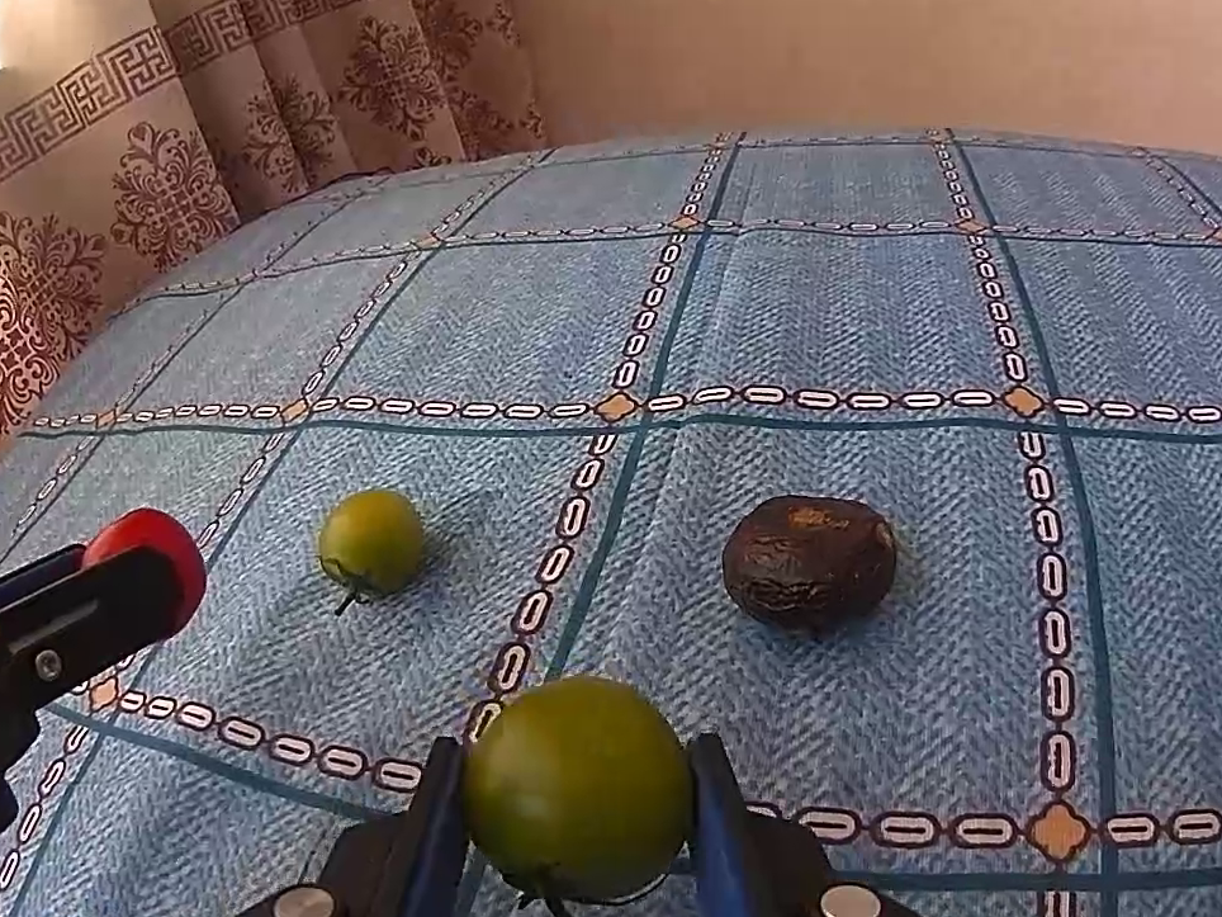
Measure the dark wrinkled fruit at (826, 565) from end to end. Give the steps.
True span: about 3.7 cm
Endpoints: (724, 550), (893, 576)
Apparent span = sqrt((893 - 724)^2 + (576 - 550)^2) = 171 px
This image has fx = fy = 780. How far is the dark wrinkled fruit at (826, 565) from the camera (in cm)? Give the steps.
Depth = focal length * true span / apparent span = 780 * 3.7 / 171 = 16.9 cm
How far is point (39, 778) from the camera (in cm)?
19.1
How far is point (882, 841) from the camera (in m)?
0.136
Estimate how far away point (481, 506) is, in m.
0.229
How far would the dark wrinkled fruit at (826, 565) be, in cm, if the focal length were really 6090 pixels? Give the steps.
Depth = focal length * true span / apparent span = 6090 * 3.7 / 171 = 131.8 cm
